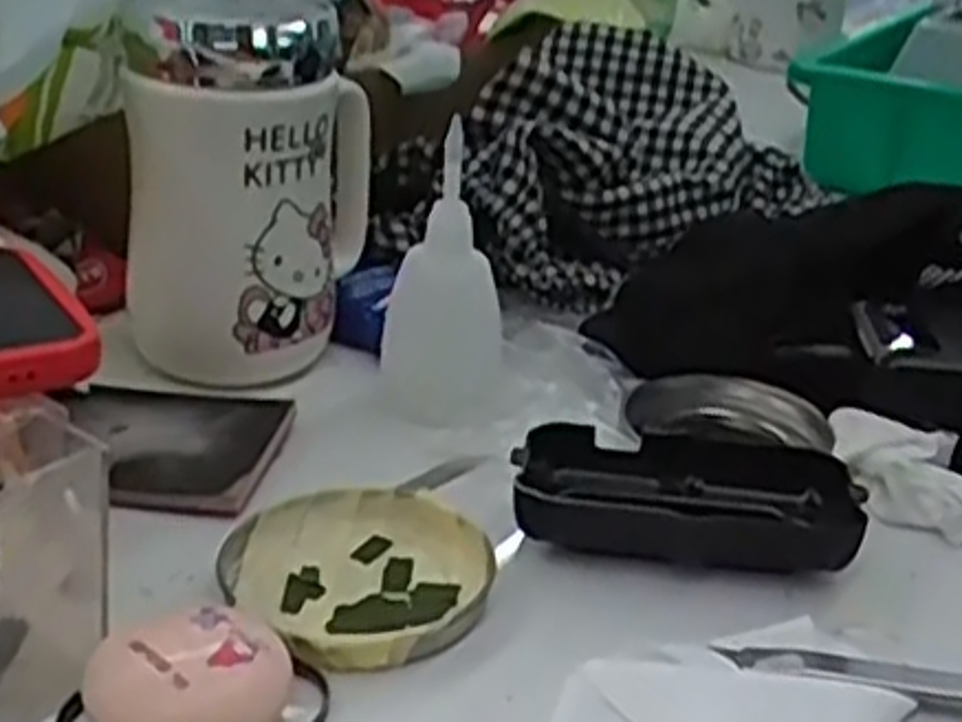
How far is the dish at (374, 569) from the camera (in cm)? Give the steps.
Edge pixels: (215, 576), (495, 576)
Actual size: about 8.3 cm
Apparent size = 495 - 215 = 280 px
Focal length: about 1330 px
Depth = focal length * actual size / apparent size = 1330 * 8.3 / 280 = 39.4 cm
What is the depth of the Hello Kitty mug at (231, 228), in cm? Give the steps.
Edge pixels: (245, 91), (245, 388)
Actual size: about 11.4 cm
Apparent size = 388 - 91 = 297 px
Depth = focal length * actual size / apparent size = 1330 * 11.4 / 297 = 51.1 cm
